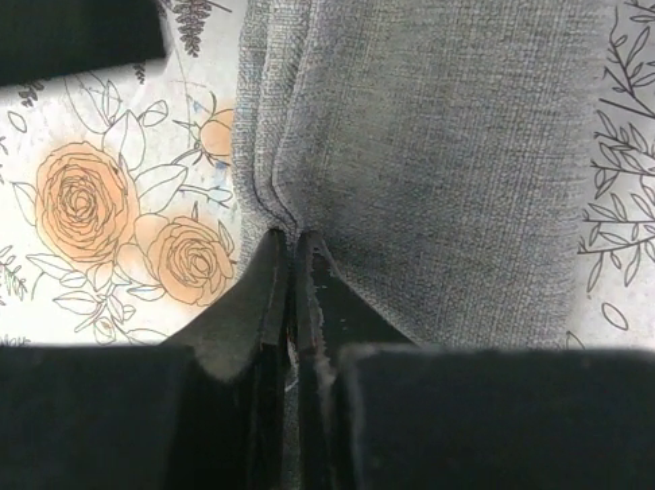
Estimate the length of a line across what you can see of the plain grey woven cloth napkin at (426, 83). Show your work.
True span ≈ 8.3 cm
Endpoints: (241, 65), (591, 100)
Span in the image = √((591 - 241)² + (100 - 65)²) = 352 px
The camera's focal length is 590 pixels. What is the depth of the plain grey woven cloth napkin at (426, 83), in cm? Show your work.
Depth = focal length × true span / span in the image = 590 × 8.3 / 352 = 13.9 cm
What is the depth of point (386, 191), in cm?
14.0
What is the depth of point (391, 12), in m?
0.136
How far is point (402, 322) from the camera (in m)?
0.140
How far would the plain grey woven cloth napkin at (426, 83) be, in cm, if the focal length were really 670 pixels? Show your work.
Depth = focal length × true span / span in the image = 670 × 8.3 / 352 = 15.8 cm
